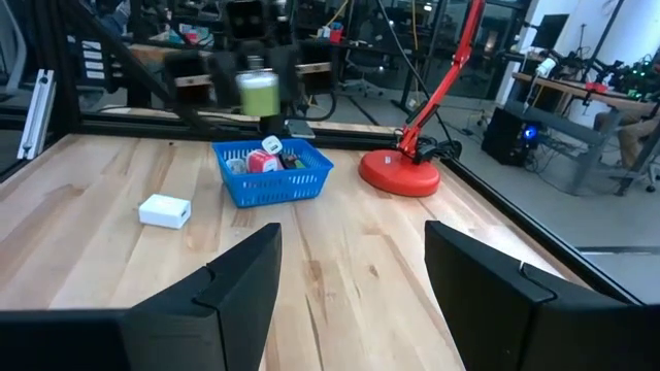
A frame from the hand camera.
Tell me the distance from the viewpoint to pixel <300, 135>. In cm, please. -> Seen from the camera, pixel <300, 135> lies at a depth of 67.5 cm.
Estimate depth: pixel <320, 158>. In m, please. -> The camera sees pixel <320, 158> at a depth of 0.503 m.
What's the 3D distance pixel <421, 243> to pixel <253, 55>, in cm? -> In the real scene, pixel <421, 243> and pixel <253, 55> are separated by 31.0 cm, point to point.
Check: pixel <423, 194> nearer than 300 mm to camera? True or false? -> false
